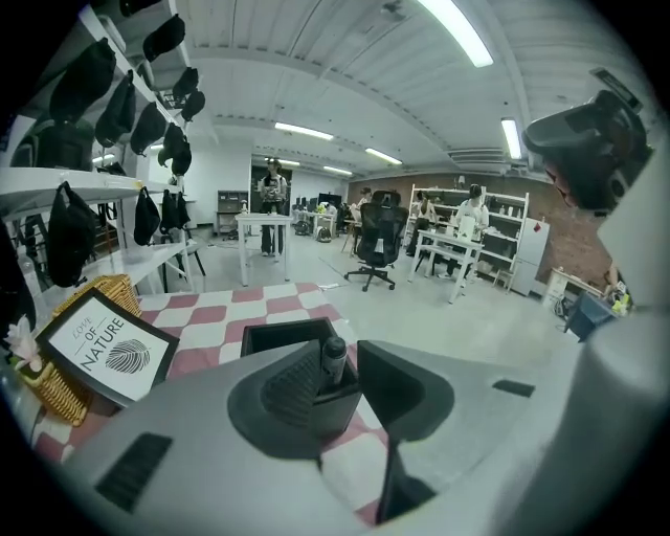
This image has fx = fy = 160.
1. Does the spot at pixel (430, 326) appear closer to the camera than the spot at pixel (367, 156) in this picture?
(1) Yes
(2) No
1
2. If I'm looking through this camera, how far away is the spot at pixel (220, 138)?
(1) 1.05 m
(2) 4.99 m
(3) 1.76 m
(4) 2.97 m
4
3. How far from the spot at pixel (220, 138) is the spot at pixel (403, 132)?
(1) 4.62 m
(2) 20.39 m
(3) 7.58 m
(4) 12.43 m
1
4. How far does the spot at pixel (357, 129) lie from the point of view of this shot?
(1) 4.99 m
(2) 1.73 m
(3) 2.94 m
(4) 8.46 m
3
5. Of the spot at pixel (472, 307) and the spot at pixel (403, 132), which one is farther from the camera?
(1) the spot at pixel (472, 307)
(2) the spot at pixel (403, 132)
2
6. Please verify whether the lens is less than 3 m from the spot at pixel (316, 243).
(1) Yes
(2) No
2
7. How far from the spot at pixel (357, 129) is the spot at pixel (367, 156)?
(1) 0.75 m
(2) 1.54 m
2
